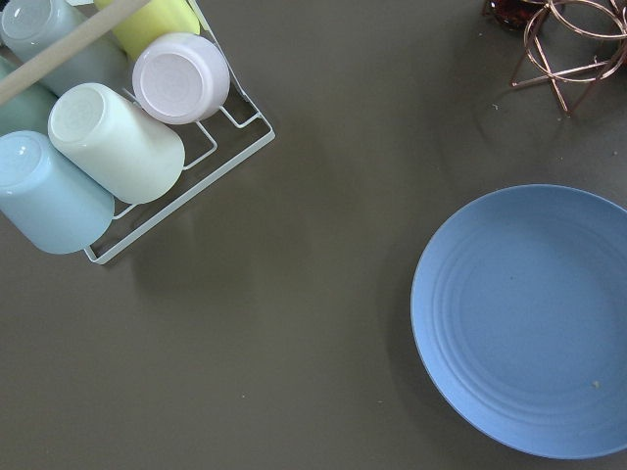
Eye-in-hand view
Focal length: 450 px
<question>the surface at <156, 156> further than 20 centimetres from cam
1) Yes 2) No</question>
<answer>1</answer>
<question>Find the depth of the plate at <529, 324>.
1) 40 centimetres 2) 24 centimetres 3) 67 centimetres</question>
<answer>1</answer>
<question>Compute the depth of the surface at <65, 213> in camera coordinates.
1) 36 centimetres 2) 117 centimetres 3) 53 centimetres 4) 79 centimetres</question>
<answer>1</answer>
